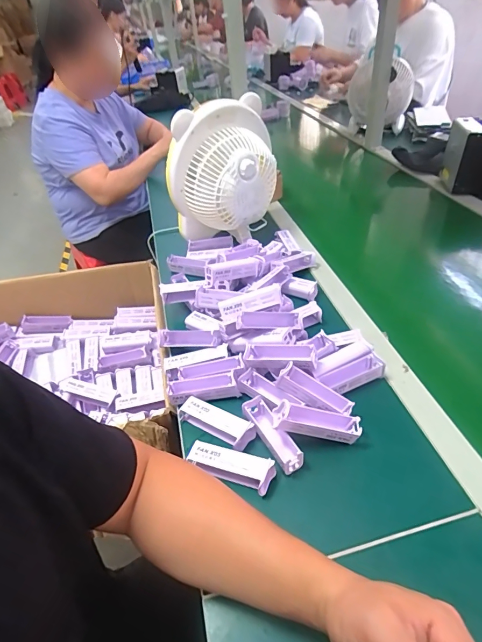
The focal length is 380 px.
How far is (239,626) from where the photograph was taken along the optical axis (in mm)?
356

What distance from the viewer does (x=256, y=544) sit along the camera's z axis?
0.337 m

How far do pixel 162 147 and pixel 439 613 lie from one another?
1.402 metres

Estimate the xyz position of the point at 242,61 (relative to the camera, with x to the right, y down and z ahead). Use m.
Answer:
(0.004, -0.750, 1.107)

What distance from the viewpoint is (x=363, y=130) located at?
1410 millimetres

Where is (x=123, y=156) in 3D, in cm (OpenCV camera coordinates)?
(-42.2, -59.2, 137.8)

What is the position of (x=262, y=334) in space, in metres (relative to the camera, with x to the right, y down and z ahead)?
(0.032, 0.020, 0.568)

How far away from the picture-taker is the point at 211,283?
0.673 metres

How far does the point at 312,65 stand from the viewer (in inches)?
80.17

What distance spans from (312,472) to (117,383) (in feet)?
1.428

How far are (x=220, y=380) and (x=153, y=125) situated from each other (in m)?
1.353

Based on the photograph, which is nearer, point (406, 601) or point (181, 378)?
point (406, 601)

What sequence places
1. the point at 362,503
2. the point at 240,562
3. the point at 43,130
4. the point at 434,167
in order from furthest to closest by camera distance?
the point at 43,130
the point at 434,167
the point at 362,503
the point at 240,562

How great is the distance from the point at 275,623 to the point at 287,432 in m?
0.185

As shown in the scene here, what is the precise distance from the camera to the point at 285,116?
1713 mm

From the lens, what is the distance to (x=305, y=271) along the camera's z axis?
2.478ft

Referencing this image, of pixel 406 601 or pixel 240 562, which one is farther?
pixel 240 562

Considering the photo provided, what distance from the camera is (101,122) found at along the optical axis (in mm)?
1332

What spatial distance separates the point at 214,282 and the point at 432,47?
147.3cm

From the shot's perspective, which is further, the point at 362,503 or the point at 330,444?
the point at 330,444

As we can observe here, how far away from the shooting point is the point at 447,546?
38.0cm

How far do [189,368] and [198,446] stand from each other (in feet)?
0.429

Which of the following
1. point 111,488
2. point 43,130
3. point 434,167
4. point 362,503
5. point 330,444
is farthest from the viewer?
point 43,130
